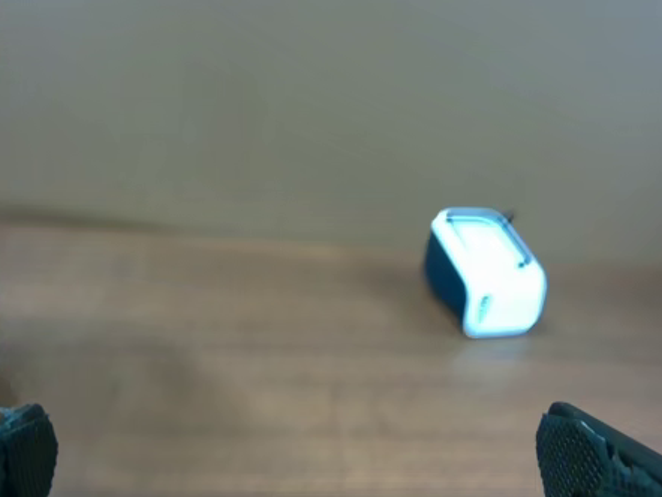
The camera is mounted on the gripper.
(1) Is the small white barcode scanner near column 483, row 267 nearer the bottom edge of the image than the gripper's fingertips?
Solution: No.
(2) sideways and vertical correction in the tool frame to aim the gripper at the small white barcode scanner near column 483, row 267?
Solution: Right by 17.9 centimetres / down by 14.4 centimetres.
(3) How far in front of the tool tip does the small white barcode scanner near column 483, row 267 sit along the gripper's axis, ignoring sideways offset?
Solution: Around 35.2 centimetres.
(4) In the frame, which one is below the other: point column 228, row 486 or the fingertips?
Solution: Point column 228, row 486.
